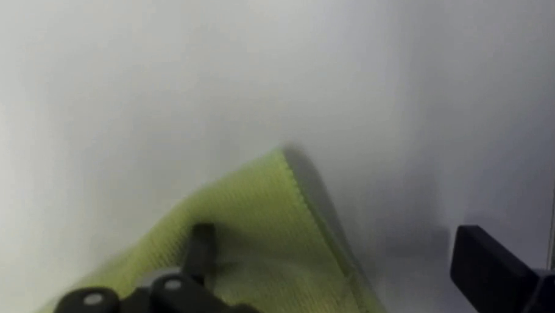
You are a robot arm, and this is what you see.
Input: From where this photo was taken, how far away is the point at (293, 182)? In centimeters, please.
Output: 15.6cm
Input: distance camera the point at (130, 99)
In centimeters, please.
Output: 15.6cm
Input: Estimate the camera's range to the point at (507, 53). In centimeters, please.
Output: 16.1cm
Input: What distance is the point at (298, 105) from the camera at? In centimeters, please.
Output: 16.2cm
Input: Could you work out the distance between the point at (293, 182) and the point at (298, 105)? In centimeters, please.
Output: 2.8cm
